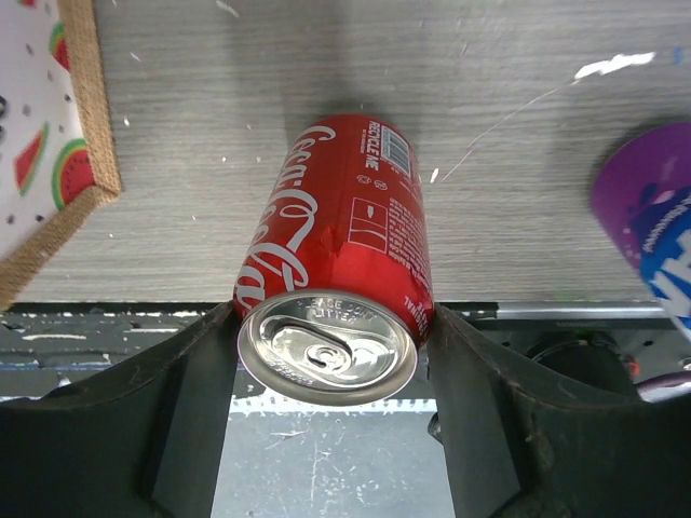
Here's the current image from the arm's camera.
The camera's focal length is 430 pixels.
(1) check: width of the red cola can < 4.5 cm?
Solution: no
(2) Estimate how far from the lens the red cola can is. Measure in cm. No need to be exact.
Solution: ~11 cm
